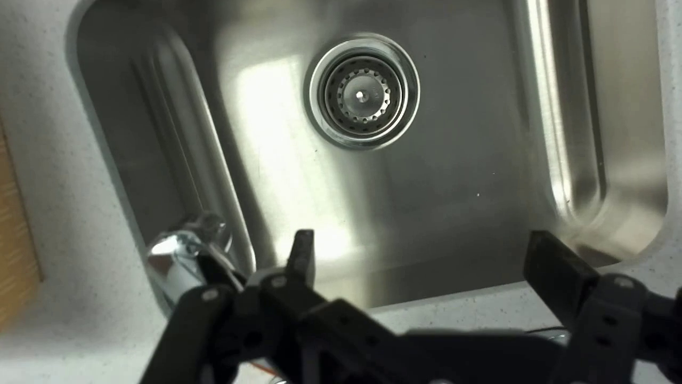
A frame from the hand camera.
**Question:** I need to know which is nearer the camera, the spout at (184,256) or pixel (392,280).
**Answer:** the spout at (184,256)

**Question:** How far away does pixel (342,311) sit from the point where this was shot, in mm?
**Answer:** 95 mm

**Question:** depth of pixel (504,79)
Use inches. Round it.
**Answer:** 15 in

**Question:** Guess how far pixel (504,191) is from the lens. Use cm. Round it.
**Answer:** 41 cm

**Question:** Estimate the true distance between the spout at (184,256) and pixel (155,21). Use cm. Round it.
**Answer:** 31 cm

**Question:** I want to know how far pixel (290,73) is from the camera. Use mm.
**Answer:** 408 mm

